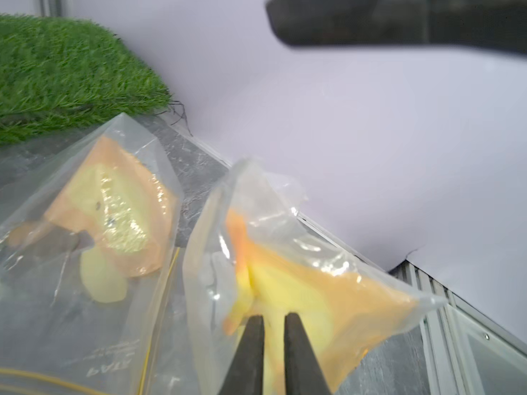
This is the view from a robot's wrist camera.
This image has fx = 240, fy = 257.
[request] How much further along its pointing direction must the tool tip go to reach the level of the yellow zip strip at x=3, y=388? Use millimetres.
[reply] 11mm.
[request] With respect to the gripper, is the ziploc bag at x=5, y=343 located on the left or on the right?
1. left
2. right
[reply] 1
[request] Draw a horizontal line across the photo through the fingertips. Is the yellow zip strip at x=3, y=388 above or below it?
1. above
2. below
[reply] 2
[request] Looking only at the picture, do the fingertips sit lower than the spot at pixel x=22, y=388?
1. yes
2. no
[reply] 2
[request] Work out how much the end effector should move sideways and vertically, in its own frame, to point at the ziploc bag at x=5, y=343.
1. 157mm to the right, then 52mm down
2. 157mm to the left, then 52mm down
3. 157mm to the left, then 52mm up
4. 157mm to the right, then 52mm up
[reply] 2
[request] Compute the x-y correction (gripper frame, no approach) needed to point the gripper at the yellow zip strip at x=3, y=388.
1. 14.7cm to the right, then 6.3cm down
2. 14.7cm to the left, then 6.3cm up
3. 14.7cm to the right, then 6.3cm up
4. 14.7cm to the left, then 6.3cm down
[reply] 4
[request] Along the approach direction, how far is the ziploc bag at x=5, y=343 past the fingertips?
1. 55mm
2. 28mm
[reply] 2
